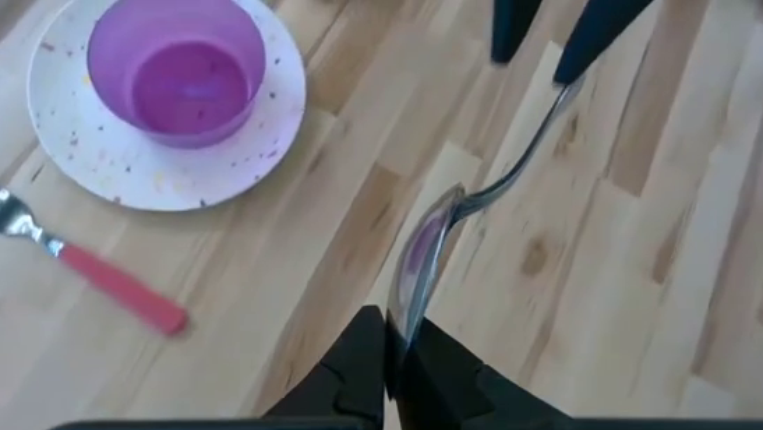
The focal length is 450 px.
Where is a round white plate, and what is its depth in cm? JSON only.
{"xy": [271, 136], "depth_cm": 34.2}
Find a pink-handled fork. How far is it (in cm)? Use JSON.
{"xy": [71, 261], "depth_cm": 30.5}
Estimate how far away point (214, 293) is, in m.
0.32
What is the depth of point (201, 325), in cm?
30.8
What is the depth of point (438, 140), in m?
0.37
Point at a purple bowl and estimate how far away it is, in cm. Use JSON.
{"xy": [177, 66], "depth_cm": 34.4}
